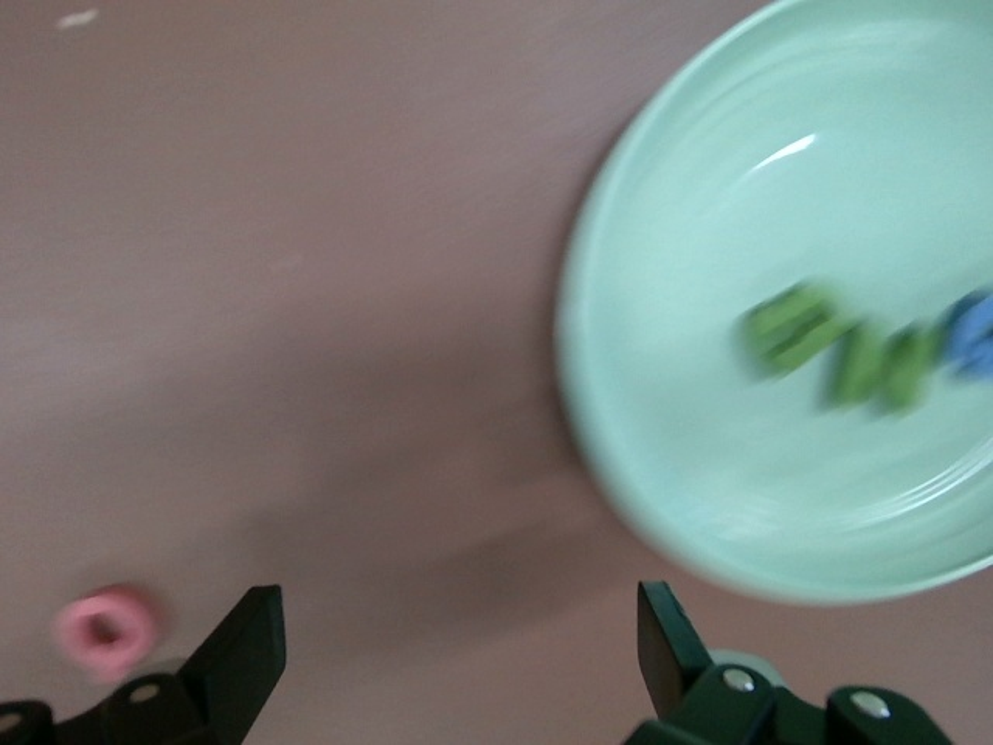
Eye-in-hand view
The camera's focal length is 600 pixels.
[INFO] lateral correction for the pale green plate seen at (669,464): Right.
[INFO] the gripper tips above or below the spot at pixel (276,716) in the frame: Above.
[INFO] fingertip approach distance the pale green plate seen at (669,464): 5.1 cm.
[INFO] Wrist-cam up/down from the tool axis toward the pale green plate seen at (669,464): Up.
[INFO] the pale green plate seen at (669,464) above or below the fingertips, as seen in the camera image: Above.
